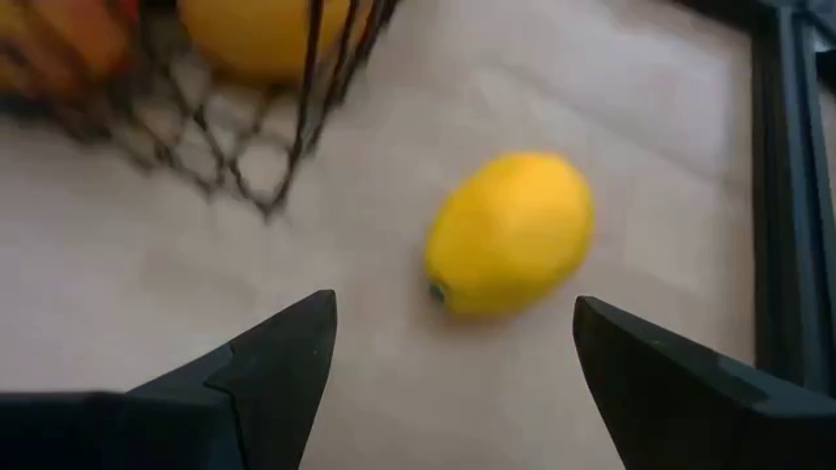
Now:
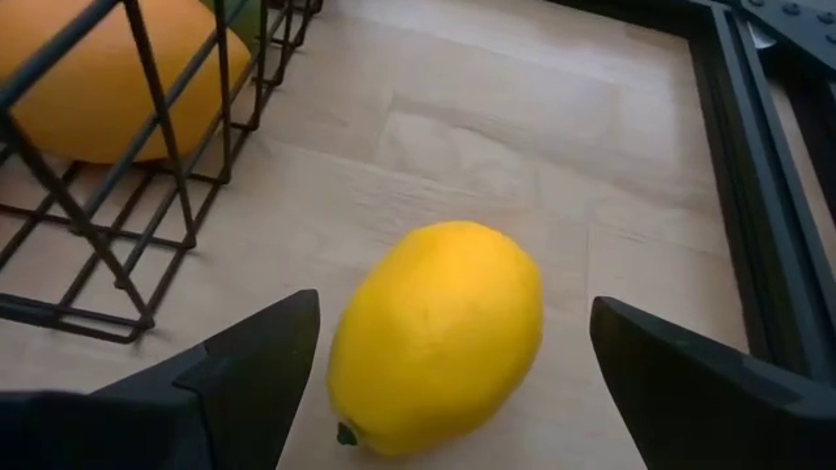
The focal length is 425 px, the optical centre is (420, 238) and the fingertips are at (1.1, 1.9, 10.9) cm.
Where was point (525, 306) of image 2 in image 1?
[584, 220]
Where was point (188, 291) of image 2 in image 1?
[306, 189]
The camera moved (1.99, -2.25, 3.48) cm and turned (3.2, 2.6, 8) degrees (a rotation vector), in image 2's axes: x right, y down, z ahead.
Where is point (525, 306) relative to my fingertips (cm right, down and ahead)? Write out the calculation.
In image 1: (584, 220)
Lens distortion: small
Corrected for the turn = (584, 220) rotated by (-3.2, -2.6, -8) degrees = (560, 223)
Disparity in y = 223 - 306 = -83 px
Pixels from centre = 223 - 238 = -15 px
Depth = (focal length × move down - pixels from centre × move ahead) / disparity = (425 × (-2.25) - (-15) × 3.48) / (-83) = (-956.25 - (-52.2)) / (-83) = -904.05 / (-83) = 10.9 cm
Right of the camera = (x - centre x) × depth / focal length = (525 - 420) × 10.9 / 425 = 2.7 cm
Down from the camera = (y - centre y) × depth / focal length = (306 - 238) × 10.9 / 425 = 1.7 cm
From the fingertips = (right, down, depth) - fingertips = (2.7, 1.7, 10.9) - (1.1, 1.9, 10.9) = (1.6, -0.2, 0.0) cm
Between the fingers? yes
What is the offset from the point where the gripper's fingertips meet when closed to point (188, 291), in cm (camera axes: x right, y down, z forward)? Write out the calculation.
In image 1: (306, 189)
Lens distortion: small
Corrected for the turn = (306, 189) rotated by (-3.2, -2.6, -8) degrees = (281, 230)
Disparity in x = 281 - 188 = 93 px
Pixels from centre = 281 - 420 = -139 px
Depth = (focal length × move right - pixels from centre × move ahead) / disparity = (425 × 1.99 - (-139) × 3.48) / 93 = (845.75 - (-483.72)) / 93 = 1329.47 / 93 = 14.3 cm
Right of the camera = (x - centre x) × depth / focal length = (188 - 420) × 14.3 / 425 = -7.8 cm
Down from the camera = (y - centre y) × depth / focal length = (291 - 238) × 14.3 / 425 = 1.8 cm
From the fingertips = (right, down, depth) - fingertips = (-7.8, 1.8, 14.3) - (1.1, 1.9, 10.9) = (-8.9, -0.1, 3.4) cm
Between the fingers? no
